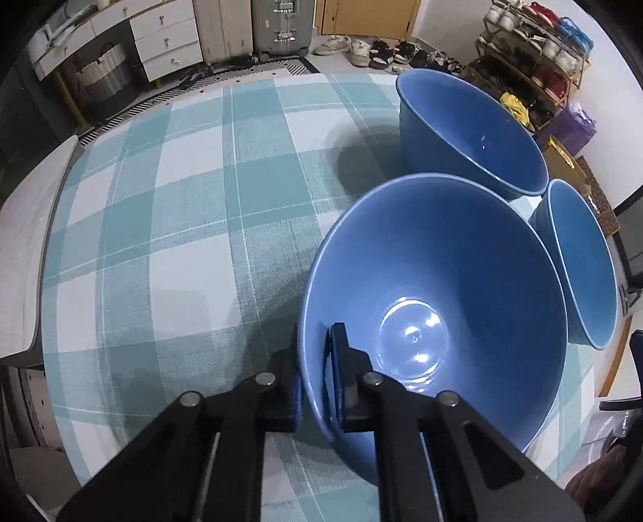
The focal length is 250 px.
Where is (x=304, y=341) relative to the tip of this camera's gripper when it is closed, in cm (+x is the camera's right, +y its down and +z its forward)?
(-0.5, -0.7, -4.3)

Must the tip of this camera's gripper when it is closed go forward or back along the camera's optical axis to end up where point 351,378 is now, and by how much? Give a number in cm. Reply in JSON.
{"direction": "back", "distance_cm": 5.1}

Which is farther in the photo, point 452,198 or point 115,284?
point 115,284

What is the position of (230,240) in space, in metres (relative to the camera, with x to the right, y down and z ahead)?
(-0.072, -0.021, 0.190)

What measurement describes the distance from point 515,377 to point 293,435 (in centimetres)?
15.9

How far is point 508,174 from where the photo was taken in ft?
0.631

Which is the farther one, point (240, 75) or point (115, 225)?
point (240, 75)

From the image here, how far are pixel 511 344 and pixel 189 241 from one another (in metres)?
0.264

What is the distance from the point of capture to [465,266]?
0.153 m

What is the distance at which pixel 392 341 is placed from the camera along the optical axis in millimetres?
159

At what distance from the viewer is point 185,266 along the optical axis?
17.9 centimetres

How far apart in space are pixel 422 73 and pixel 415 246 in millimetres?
188

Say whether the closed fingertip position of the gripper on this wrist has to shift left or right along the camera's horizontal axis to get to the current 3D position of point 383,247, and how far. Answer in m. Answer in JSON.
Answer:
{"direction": "right", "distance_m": 0.038}

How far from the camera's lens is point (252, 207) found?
0.660ft

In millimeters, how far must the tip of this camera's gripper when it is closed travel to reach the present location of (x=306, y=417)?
73

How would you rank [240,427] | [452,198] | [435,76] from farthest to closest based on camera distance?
[435,76] > [452,198] > [240,427]

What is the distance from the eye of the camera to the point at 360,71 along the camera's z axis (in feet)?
3.569

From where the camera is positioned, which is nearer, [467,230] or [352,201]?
[467,230]

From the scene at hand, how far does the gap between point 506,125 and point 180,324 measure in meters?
0.379

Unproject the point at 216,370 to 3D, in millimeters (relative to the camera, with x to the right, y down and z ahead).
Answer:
(-74, 74, 155)

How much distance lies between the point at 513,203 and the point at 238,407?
349 millimetres

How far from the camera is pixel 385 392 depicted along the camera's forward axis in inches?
2.73

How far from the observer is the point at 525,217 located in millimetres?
234

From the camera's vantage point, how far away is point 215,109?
0.248 meters

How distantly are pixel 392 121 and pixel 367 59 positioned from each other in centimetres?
137.8

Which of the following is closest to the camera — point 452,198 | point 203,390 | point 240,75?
point 452,198

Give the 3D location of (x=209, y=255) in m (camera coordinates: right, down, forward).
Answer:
(-0.087, -0.009, 0.184)
